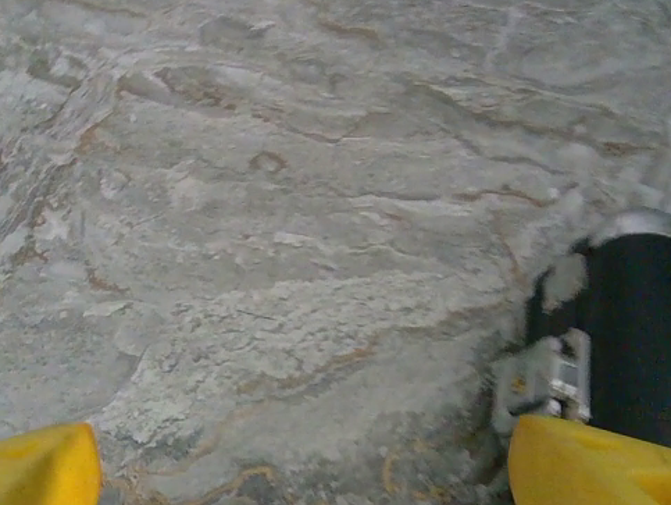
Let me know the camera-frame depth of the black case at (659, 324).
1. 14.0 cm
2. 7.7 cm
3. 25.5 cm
1. 14.0 cm
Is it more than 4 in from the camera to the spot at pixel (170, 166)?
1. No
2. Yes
2. Yes
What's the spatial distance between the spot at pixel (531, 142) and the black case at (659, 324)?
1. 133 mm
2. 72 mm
1. 133 mm
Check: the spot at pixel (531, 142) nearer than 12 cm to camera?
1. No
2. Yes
1. No
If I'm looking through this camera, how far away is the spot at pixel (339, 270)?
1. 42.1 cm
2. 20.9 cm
2. 20.9 cm
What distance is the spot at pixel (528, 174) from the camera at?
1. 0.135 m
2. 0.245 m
2. 0.245 m
